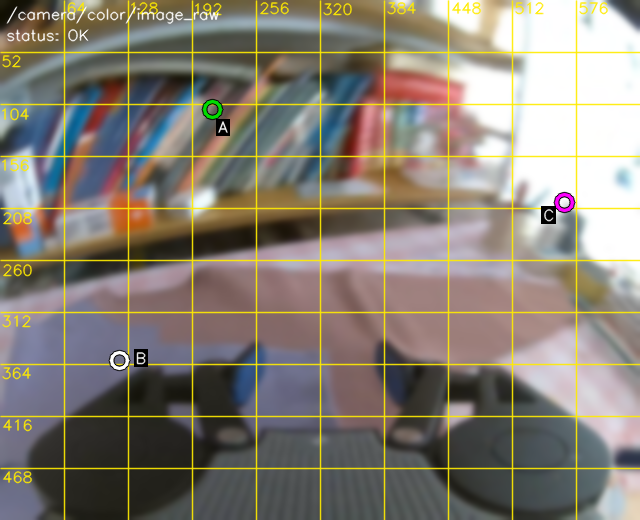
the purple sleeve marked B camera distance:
8.3in
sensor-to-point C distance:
12.7in
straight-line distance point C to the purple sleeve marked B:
22.7in
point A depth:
13.7in
